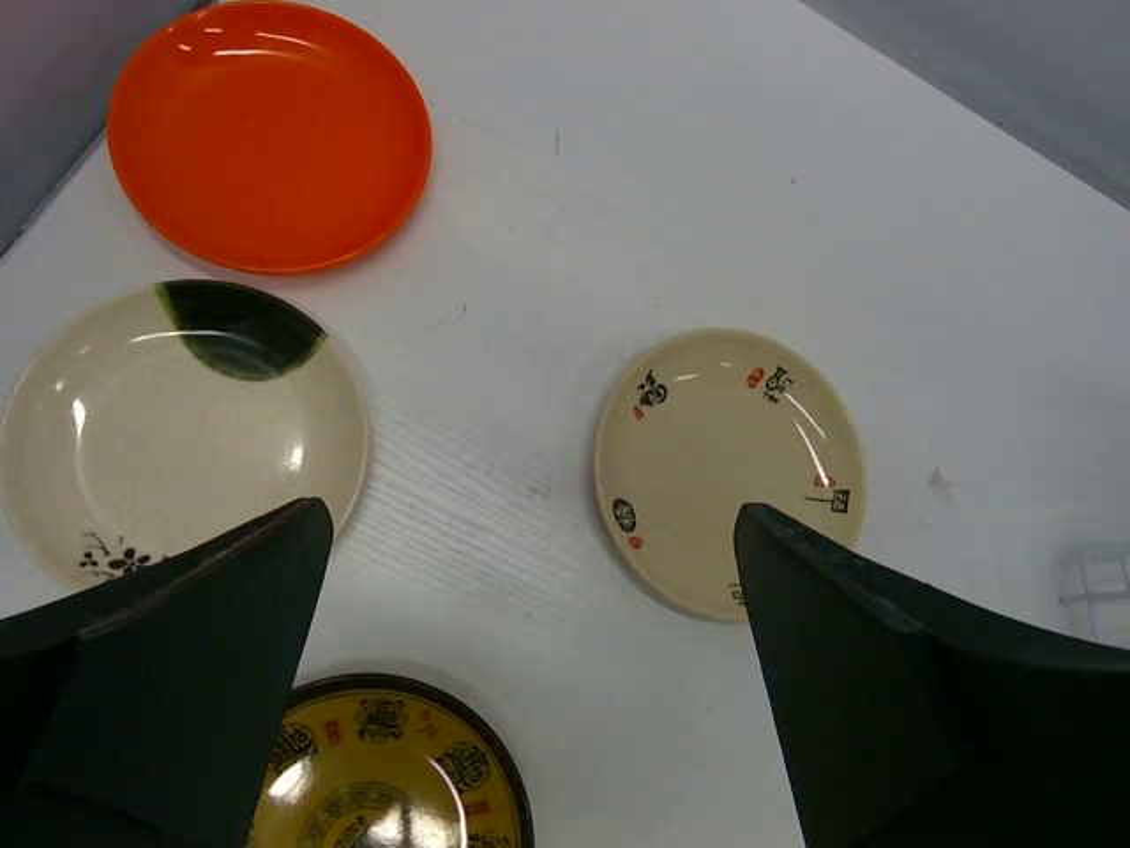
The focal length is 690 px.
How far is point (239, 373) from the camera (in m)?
0.323
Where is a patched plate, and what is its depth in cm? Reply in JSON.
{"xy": [177, 424], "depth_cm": 31.3}
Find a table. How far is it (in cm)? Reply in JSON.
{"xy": [707, 195], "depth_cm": 40.3}
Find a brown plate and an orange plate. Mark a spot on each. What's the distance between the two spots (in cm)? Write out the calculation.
Brown plate: at (380, 778), depth ≈ 29.9 cm
Orange plate: at (269, 133), depth ≈ 34.9 cm
Offset across the image ≈ 31.2 cm
Depth offset = 34.9 − 29.9 = 5.0 cm
Straight-line distance = √(offset across the image² + depth offset²) = √(31.2² + 5.0²) = 31.6 cm
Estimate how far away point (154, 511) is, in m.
0.303
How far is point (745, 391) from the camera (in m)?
0.376
